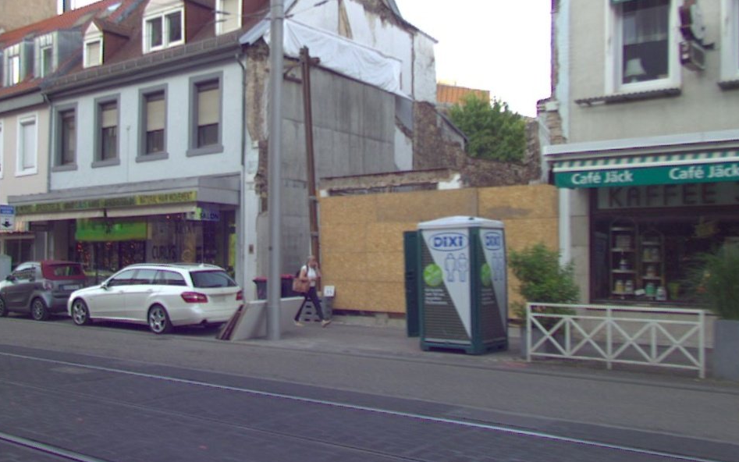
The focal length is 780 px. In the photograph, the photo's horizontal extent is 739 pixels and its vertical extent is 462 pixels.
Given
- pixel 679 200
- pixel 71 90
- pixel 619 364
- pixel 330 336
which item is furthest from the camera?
pixel 71 90

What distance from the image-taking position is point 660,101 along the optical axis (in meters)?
15.4

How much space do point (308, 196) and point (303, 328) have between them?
5.31m

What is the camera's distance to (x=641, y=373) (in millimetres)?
11771

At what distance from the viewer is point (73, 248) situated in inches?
1043

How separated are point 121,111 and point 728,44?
16716mm

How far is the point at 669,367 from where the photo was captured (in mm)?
12030

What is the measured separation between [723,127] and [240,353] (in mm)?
9339

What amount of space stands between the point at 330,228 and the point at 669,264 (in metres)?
7.49

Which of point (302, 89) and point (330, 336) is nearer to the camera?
point (330, 336)

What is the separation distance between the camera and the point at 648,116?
15543 millimetres

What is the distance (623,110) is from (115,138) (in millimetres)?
16559

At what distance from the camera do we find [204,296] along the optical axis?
1608cm

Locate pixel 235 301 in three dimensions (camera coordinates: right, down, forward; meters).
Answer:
(-2.94, 1.50, 16.83)

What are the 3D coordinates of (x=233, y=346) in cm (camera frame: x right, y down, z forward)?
(-268, 221, 1511)

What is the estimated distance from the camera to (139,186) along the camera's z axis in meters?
20.8

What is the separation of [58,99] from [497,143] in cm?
2107

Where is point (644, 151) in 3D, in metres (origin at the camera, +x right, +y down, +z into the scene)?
(4.55, -1.31, 14.02)

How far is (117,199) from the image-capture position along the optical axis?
21255mm

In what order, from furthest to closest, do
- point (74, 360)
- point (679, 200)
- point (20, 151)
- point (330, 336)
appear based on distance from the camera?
point (20, 151)
point (330, 336)
point (679, 200)
point (74, 360)

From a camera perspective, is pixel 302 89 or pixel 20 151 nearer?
pixel 302 89

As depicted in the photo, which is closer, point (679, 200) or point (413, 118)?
point (679, 200)

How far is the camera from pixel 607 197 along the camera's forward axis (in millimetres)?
15934
